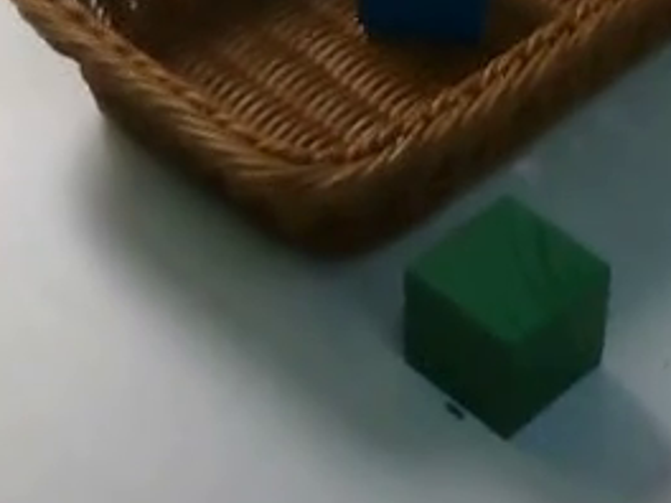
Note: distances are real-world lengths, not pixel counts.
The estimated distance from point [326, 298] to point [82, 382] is 4 in.
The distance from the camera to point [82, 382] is 21 in.
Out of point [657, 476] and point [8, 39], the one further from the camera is point [8, 39].
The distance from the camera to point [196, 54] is 25 in.
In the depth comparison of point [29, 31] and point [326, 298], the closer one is point [326, 298].
